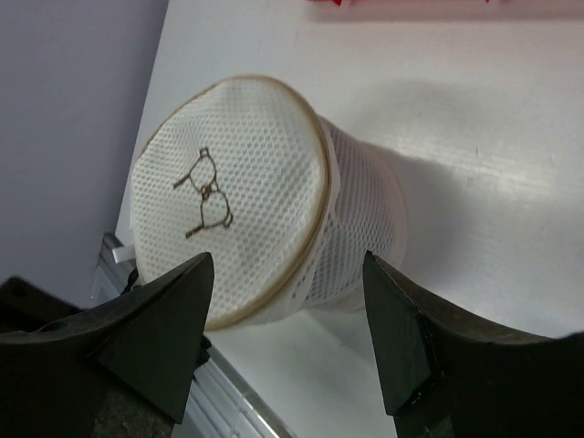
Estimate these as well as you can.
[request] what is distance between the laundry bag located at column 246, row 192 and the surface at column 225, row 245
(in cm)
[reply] About 3.3 centimetres
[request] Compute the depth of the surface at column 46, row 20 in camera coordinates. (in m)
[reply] About 0.566 metres
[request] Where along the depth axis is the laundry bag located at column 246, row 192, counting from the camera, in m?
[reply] About 0.206 metres
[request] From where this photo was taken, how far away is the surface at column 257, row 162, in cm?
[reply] About 20.5 centimetres
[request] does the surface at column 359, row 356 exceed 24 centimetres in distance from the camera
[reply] Yes
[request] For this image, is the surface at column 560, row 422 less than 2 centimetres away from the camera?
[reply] No
